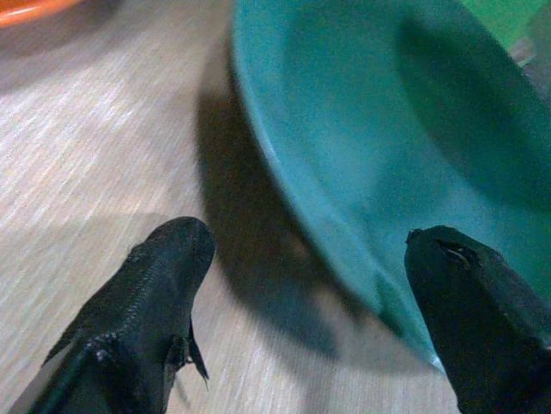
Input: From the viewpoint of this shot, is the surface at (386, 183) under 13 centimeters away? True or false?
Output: false
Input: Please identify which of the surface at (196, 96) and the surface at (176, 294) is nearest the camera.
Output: That would be the surface at (176, 294).
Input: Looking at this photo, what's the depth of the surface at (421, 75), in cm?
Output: Roughly 20.9 centimeters from the viewpoint.
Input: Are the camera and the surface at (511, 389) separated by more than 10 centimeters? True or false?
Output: false
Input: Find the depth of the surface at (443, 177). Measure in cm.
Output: 19.1 centimeters or so.
